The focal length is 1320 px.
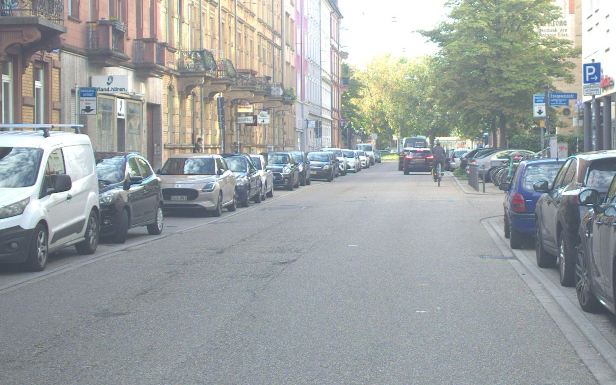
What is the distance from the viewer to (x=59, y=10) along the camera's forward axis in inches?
1194

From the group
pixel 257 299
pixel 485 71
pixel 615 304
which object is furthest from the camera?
pixel 485 71

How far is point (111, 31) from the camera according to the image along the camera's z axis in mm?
37400

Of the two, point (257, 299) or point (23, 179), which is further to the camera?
point (23, 179)

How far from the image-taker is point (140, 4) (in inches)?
1687

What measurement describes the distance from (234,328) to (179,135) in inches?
1514

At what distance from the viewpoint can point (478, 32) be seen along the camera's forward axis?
62980mm

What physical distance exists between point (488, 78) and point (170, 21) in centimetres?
2148

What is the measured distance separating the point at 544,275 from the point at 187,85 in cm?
3563

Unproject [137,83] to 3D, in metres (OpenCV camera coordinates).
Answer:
(-4.88, -3.11, 37.75)

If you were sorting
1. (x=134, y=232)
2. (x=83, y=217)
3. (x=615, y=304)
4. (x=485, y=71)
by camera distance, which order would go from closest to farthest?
(x=615, y=304), (x=83, y=217), (x=134, y=232), (x=485, y=71)

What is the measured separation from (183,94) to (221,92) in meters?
7.84

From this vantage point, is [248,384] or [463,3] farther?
[463,3]

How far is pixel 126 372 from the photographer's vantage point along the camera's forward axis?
900cm

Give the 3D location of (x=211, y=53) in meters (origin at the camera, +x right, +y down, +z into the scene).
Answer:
(-3.82, -5.44, 52.04)

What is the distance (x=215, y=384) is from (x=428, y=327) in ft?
10.8

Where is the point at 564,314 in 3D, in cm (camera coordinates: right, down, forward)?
(243, 115, 1255)

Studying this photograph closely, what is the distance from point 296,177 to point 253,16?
21.1 m

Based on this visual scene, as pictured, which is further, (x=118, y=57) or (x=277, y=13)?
(x=277, y=13)

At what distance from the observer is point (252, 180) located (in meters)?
35.8

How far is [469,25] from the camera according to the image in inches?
2556

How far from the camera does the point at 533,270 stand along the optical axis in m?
17.0

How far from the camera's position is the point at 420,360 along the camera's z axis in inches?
378
